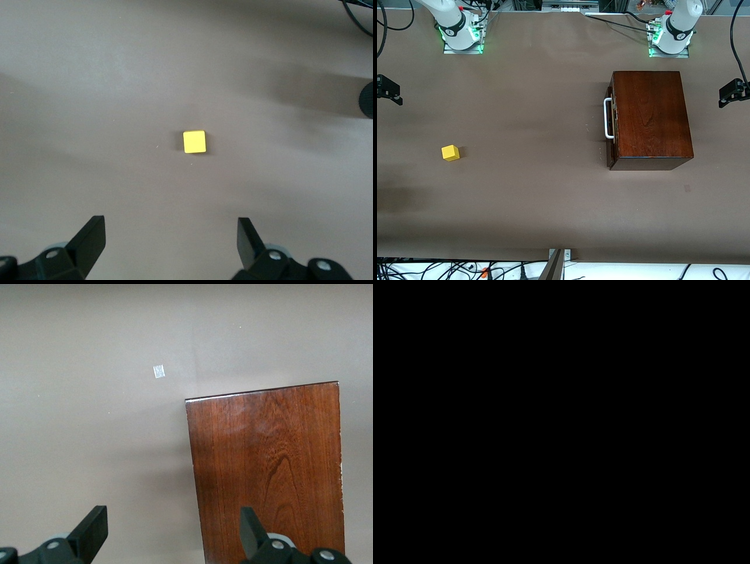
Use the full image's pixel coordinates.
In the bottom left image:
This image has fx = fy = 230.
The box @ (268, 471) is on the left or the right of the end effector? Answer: Right.
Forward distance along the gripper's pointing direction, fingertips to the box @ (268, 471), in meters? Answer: Approximately 0.217 meters.
